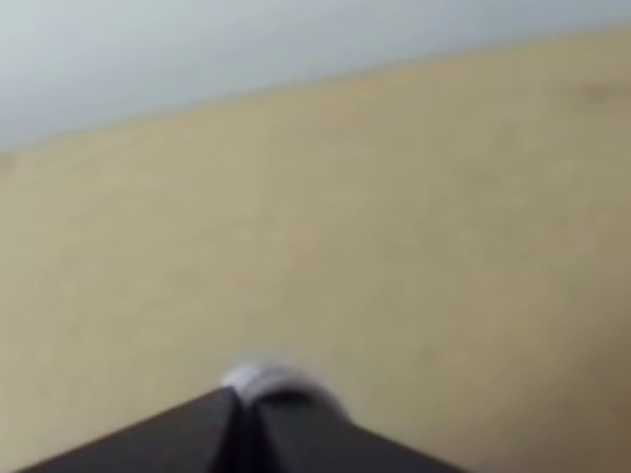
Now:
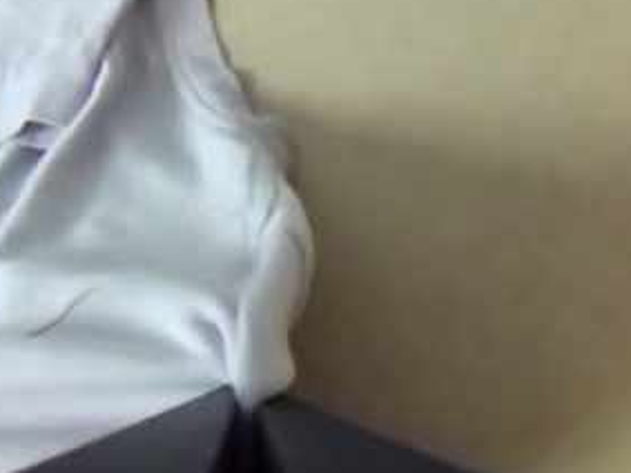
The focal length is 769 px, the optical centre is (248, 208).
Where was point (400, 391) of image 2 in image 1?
out of view
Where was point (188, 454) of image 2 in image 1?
on the gripper
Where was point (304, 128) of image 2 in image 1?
out of view
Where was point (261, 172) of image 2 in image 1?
out of view
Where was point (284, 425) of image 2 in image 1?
on the gripper
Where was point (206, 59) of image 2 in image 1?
out of view
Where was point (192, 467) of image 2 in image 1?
on the gripper
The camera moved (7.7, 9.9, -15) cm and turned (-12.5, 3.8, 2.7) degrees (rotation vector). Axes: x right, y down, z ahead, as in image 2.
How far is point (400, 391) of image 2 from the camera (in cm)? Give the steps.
In image 1: out of view, so can't triangulate
Estimated depth ≈ 23.6 cm
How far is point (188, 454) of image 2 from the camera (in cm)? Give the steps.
In image 1: it moves with the camera, so can't triangulate
Estimated depth ≈ 7.3 cm
